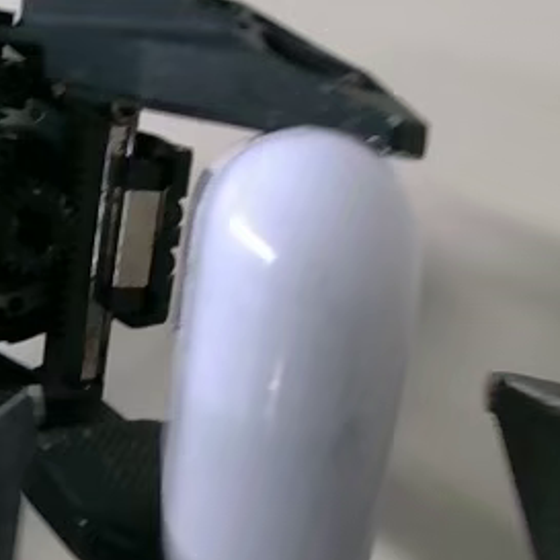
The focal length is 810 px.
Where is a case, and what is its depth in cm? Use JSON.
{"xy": [290, 388], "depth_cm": 7.3}
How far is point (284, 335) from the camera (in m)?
0.073
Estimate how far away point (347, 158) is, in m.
0.077
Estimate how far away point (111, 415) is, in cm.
17.0
